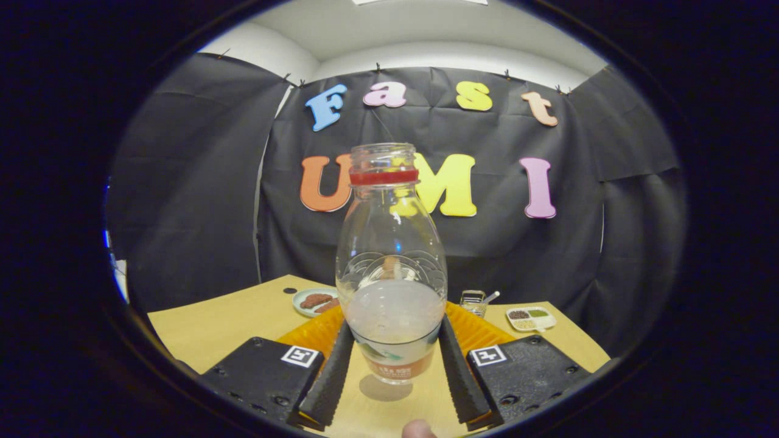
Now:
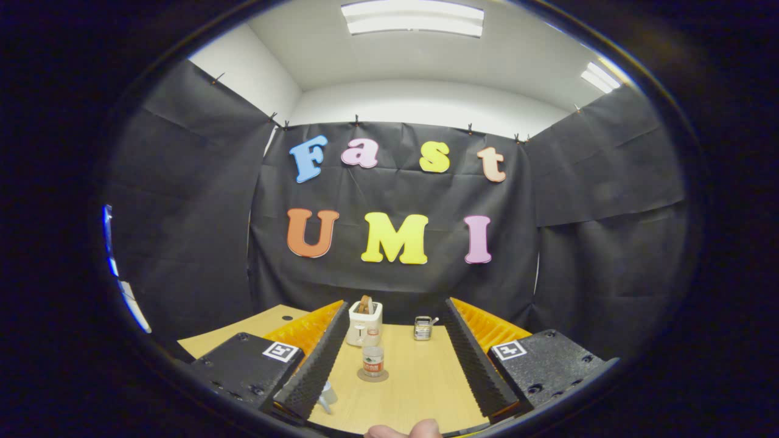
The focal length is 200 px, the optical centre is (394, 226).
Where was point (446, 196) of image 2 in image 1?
[493, 136]
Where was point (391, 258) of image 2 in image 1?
[428, 208]
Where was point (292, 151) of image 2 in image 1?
[308, 103]
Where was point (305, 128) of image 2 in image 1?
[322, 82]
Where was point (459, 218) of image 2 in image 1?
[513, 160]
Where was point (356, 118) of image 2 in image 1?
[378, 66]
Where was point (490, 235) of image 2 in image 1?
[552, 183]
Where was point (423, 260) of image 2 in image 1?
[472, 211]
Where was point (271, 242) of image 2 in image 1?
[282, 198]
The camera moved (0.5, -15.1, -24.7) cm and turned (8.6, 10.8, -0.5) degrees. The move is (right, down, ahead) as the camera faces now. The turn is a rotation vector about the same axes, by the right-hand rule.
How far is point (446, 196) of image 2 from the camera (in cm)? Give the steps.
In image 1: (493, 136)
Lens distortion: too large to triangulate
Depth ≈ 111.7 cm
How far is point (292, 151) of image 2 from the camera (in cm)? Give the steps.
In image 1: (308, 103)
Lens distortion: too large to triangulate
Depth ≈ 125.4 cm
